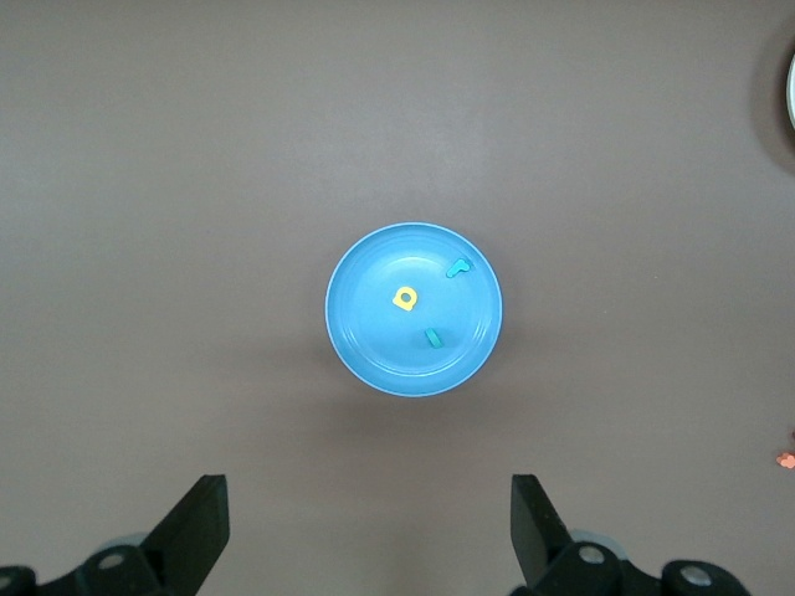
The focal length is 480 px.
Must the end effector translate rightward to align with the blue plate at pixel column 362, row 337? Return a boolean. false
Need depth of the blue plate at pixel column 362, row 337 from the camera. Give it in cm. Approximately 55.6 centimetres.
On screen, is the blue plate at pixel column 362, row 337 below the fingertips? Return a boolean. False.
